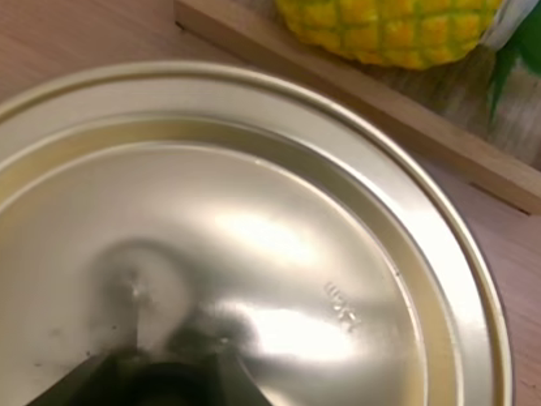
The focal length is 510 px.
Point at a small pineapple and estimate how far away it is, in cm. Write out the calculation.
Location: (385, 5)
Opposite edges: (278, 7), (498, 7)
Apparent size = 498 − 278 = 220 px
Real size ≈ 6.2 cm
Depth = focal length × real size ÷ apparent size = 510 × 6.2 ÷ 220 = 14.4 cm
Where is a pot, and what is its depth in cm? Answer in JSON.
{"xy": [269, 226], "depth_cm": 13.2}
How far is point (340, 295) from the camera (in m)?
0.134
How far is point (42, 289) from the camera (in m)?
0.137
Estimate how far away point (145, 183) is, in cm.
13.1
